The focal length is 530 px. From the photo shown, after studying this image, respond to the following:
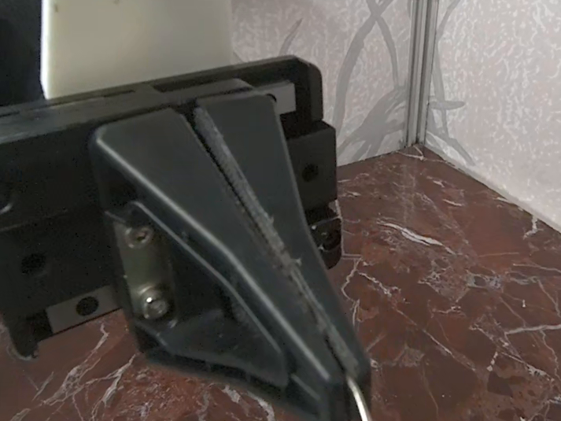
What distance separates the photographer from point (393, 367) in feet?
1.765

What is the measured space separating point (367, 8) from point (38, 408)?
2.231 ft

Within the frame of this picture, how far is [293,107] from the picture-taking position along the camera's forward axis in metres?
0.178

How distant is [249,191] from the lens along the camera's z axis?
12.6cm

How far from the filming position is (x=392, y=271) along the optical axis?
0.659m

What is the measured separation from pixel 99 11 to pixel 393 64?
2.788ft

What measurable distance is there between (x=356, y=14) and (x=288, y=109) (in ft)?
2.436

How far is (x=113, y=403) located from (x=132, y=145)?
1.504 feet

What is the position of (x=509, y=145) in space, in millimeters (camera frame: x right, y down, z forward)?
(371, -98, 802)

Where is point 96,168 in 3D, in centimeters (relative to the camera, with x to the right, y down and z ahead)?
(-4.1, -1.0, 13.5)

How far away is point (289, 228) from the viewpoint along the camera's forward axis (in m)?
0.119

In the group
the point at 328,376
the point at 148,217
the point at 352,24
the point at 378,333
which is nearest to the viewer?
the point at 328,376

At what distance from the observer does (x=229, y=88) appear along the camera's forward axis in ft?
0.516

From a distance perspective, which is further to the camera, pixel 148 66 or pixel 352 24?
pixel 352 24

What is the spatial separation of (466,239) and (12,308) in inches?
25.01

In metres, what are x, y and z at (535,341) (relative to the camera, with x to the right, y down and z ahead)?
(0.278, 0.134, 0.545)

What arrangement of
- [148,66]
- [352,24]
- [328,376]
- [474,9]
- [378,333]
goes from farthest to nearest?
1. [352,24]
2. [474,9]
3. [378,333]
4. [148,66]
5. [328,376]

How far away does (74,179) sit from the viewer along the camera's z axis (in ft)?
0.458

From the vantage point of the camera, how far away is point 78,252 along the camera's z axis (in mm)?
163

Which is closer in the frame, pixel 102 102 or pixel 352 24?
pixel 102 102

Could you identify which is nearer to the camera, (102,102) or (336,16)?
(102,102)

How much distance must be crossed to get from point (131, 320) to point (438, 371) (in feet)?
1.449

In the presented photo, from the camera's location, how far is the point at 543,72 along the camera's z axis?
2.329 ft
